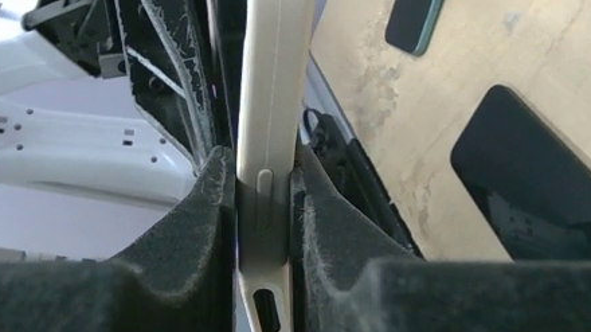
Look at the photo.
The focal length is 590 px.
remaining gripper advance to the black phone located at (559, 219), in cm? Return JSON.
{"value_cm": 7}
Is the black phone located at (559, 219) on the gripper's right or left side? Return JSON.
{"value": "right"}
